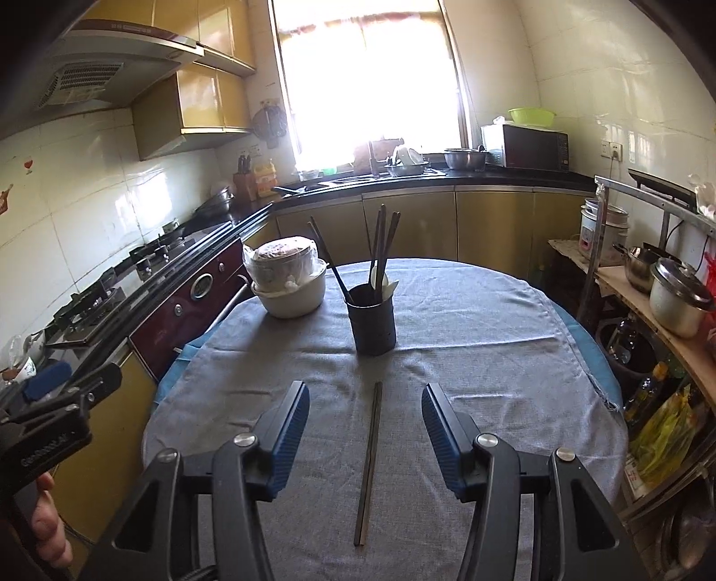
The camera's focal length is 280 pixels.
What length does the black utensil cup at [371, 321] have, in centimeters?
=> 12.6
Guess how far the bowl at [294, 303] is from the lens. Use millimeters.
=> 582
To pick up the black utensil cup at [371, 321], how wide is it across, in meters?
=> 0.070
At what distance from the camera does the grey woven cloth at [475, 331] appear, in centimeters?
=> 48.0
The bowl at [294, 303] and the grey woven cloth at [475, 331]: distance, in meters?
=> 0.376
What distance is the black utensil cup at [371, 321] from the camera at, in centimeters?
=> 43.4
